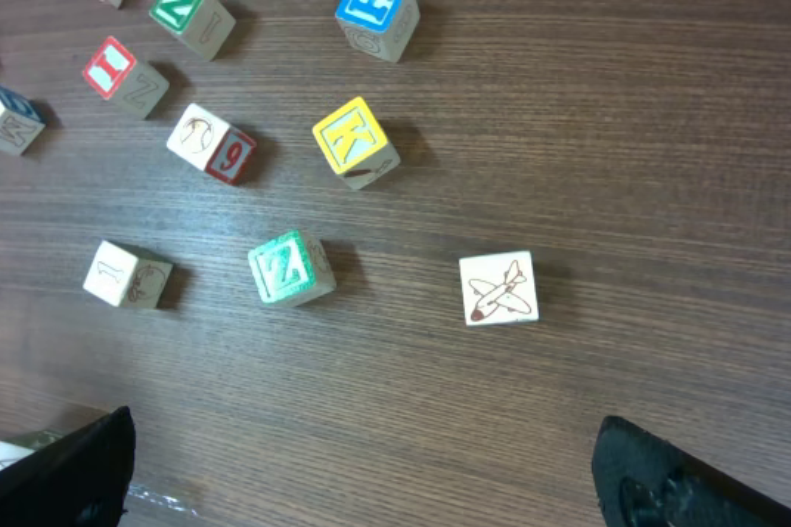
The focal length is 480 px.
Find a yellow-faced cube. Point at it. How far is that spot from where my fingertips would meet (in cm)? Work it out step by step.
Where the fingertips would meet: at (363, 440), depth ≈ 9.5 cm
Yellow-faced cube: at (354, 142), depth ≈ 22.9 cm
Ahead = object depth − fingertip depth = 22.9 − 9.5 = 13.4 cm
Right of the fingertips ≈ -0.4 cm
Down from the fingertips ≈ -9.3 cm
Straight-line distance = √(ahead² + right² + down²) = √(13.4² + (-0.4)² + (-9.3)²) = 16.3 cm
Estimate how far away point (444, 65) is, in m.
0.252
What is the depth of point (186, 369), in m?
0.277
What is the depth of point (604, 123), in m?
0.227
